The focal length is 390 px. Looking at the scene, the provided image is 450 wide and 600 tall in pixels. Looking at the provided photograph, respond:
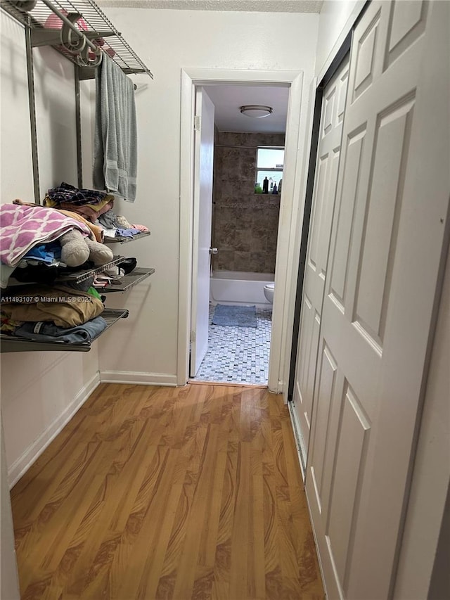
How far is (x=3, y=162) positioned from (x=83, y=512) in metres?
1.48

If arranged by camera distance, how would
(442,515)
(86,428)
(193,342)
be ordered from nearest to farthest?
(442,515) → (86,428) → (193,342)

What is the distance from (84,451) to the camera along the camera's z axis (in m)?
2.06

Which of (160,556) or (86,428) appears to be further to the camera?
(86,428)

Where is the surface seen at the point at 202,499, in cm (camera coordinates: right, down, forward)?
(-10, 89, 177)

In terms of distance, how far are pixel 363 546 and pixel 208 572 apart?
68 cm

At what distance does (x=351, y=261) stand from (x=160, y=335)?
1.75m

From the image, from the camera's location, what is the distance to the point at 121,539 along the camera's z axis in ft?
5.03

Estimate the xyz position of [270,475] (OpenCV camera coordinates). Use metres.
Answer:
(0.22, 0.86, 1.95)

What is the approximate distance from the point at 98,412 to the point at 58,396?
0.33 metres

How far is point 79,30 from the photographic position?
70.9 inches

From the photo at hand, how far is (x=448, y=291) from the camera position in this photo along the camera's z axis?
663mm

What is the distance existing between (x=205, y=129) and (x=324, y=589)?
2.68 meters

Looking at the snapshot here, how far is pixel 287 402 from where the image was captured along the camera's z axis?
265 centimetres

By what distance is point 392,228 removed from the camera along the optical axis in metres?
0.96

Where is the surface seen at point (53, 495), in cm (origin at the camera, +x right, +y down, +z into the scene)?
(-76, 86, 174)

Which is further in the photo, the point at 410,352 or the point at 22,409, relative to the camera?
the point at 22,409

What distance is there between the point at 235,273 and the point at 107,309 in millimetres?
3649

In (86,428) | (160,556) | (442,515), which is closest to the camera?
(442,515)

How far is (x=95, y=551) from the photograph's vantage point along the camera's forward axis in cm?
147

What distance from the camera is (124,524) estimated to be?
5.28ft

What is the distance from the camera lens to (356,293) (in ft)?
3.95

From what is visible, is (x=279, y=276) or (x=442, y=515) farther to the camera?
(x=279, y=276)
